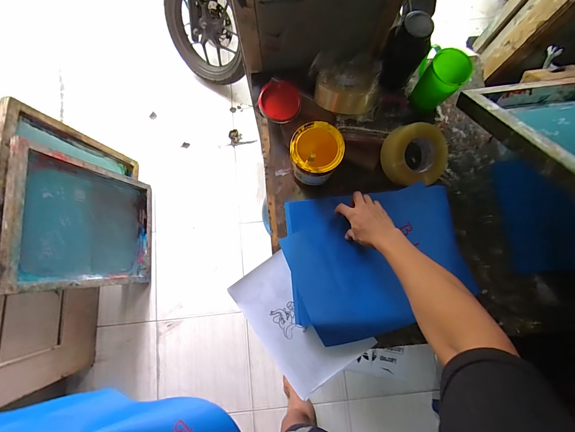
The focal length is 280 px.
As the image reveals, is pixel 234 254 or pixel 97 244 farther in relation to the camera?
pixel 234 254

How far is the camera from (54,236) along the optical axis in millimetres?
935

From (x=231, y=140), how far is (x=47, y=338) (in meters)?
1.067

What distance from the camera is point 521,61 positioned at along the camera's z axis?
0.812m

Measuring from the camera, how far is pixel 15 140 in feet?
2.753

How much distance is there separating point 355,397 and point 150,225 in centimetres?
118.1

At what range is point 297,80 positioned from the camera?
2.460 feet

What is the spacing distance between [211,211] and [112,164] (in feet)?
1.550

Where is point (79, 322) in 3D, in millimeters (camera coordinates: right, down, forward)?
(-832, 426, 1134)

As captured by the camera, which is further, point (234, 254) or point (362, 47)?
point (234, 254)

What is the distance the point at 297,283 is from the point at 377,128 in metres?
0.415

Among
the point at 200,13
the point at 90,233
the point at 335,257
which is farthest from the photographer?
the point at 200,13

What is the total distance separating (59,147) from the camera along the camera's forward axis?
3.439 feet

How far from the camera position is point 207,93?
1498mm

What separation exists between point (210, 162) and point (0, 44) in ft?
3.879

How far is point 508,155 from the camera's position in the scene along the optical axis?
0.694 metres

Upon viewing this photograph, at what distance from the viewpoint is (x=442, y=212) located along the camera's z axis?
630 mm

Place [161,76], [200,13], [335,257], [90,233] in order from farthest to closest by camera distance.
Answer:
[161,76] > [200,13] > [90,233] > [335,257]

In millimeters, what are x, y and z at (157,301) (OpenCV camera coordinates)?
(-579, 382, 1267)

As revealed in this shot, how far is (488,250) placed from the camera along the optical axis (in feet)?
2.239

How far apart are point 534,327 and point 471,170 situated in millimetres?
384

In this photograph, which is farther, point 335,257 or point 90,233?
point 90,233

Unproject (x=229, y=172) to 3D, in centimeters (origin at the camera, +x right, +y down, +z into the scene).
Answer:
(-28.6, -21.5, 140.0)
